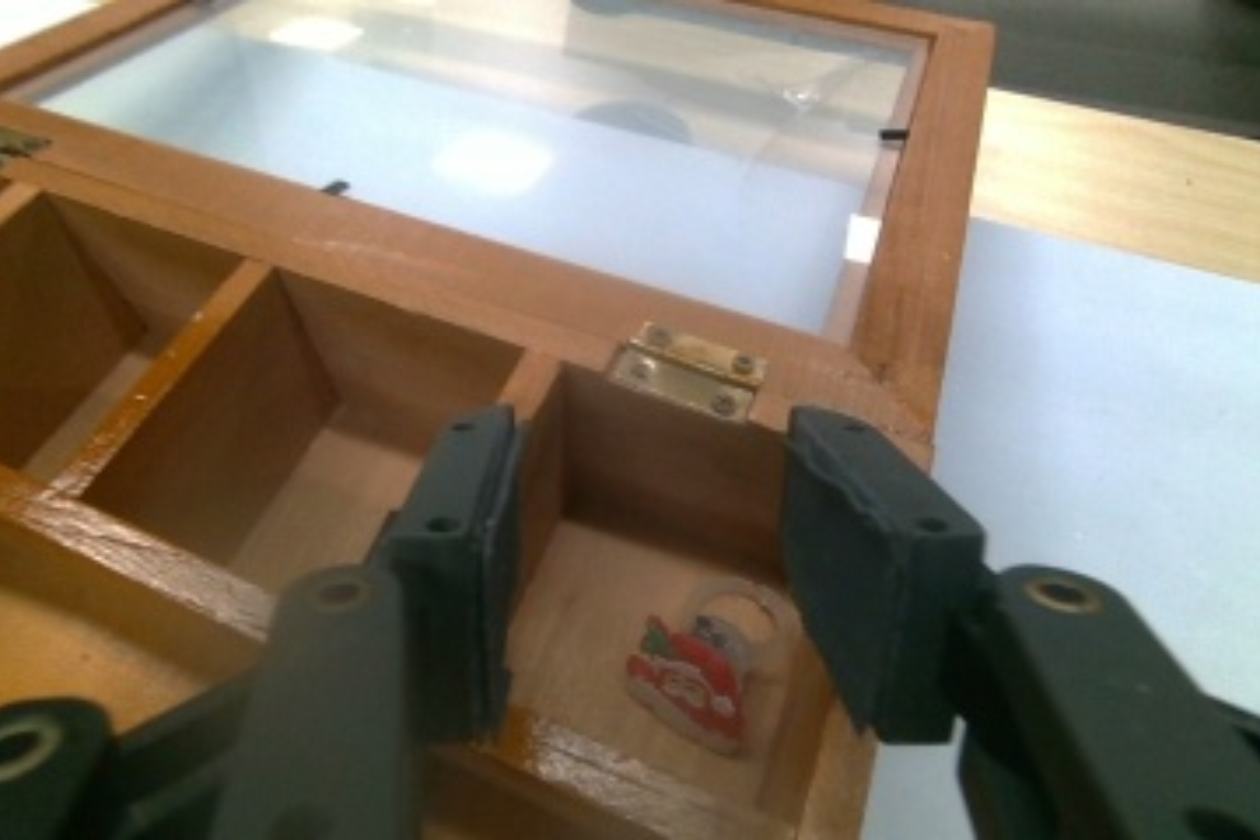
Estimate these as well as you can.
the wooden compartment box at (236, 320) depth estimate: 5.7 inches.
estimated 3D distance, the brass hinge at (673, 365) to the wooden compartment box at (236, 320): 3.3 inches.
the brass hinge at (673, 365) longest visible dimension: 1.0 inches.
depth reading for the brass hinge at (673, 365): 5.3 inches.
